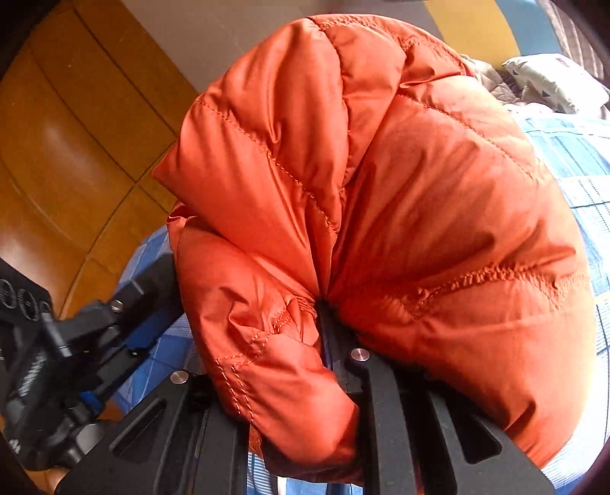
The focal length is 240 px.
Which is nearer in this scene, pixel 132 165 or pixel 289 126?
pixel 289 126

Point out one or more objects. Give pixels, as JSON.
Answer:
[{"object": "jacket", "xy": [381, 190]}, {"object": "patterned pillow", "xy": [553, 79]}, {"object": "orange wooden wardrobe", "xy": [76, 133]}, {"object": "plaid sheet", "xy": [572, 159]}]

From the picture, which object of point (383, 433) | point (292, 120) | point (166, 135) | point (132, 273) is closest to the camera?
point (383, 433)

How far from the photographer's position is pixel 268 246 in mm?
83

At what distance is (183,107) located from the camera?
1.024 metres

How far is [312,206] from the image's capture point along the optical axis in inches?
3.18

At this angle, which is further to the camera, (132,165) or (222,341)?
(132,165)

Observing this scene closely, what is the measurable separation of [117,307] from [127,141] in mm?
1097

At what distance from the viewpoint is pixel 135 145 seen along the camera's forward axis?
78.4cm

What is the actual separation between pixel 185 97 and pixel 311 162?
1.499 metres

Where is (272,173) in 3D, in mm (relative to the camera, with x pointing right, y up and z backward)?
(-11, 28, -76)

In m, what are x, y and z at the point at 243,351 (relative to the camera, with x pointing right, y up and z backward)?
(-0.018, -0.028, -0.062)

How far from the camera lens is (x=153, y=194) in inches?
34.71

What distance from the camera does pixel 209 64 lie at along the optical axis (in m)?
0.940

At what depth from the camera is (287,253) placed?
0.085 metres

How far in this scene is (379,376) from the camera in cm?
6.8

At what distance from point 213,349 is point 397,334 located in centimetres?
5.8

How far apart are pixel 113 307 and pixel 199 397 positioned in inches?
2.84
